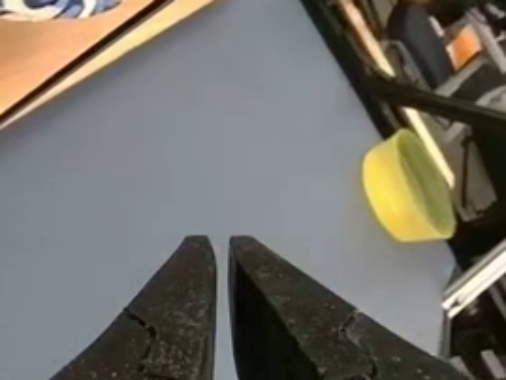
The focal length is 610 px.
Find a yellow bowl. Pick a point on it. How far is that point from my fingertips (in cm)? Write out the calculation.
Where the fingertips would meet: pixel (221, 265), depth: about 11.0 cm
Yellow bowl: pixel (405, 187), depth: about 61.0 cm
Ahead = object depth - fingertip depth = 61.0 - 11.0 = 50.0 cm
Right of the fingertips: about 23.1 cm
Down from the fingertips: about 0.9 cm
Total distance = sqrt(ahead^2 + right^2 + down^2) = sqrt(50.0^2 + 23.1^2 + 0.9^2) = 55.1 cm
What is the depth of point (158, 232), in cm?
36.7
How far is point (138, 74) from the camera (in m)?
0.41
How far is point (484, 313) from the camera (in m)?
0.76
